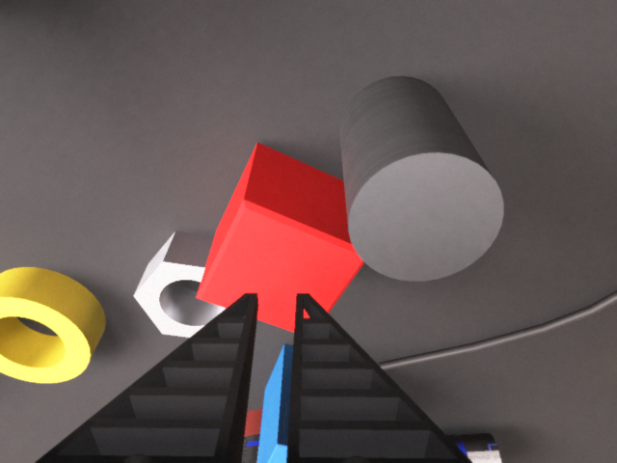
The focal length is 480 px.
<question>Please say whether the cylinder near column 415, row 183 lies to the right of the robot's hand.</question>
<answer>Yep</answer>
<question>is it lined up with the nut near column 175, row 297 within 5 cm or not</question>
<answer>Nope</answer>
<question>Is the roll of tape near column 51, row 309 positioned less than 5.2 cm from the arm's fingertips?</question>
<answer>Nope</answer>
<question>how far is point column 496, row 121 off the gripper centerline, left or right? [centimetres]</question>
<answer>7.3 cm to the right or so.</answer>
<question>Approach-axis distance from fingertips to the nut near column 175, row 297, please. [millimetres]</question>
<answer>Approximately 49 mm.</answer>
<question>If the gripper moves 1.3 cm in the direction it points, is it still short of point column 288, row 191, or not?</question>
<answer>Yep</answer>
